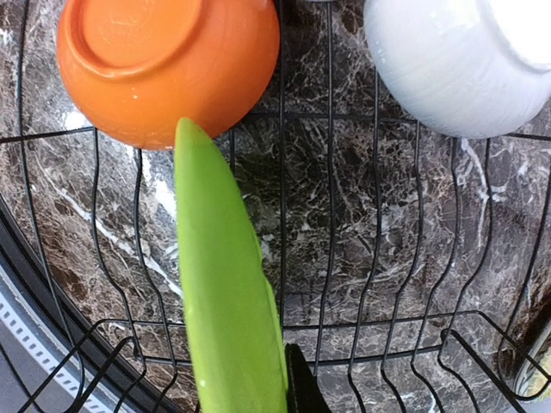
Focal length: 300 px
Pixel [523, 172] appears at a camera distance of 17.6 centimetres.
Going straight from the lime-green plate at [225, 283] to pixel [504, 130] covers 14.6 centimetres.
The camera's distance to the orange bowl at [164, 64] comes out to 9.0 centimetres.
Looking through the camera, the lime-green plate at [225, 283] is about 6.4 centimetres away.
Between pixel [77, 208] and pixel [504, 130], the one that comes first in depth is pixel [504, 130].
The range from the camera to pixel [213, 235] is 6.9 centimetres.
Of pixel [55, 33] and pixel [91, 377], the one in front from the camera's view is pixel [55, 33].
